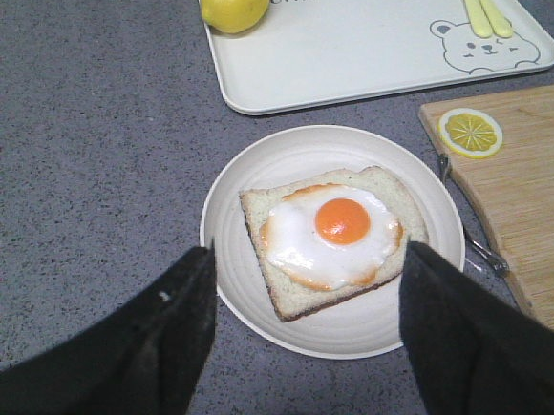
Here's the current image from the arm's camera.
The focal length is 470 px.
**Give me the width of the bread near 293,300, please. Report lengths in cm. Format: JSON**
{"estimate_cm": 13.2}

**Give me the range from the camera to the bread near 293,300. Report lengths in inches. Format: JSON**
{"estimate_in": 12.8}

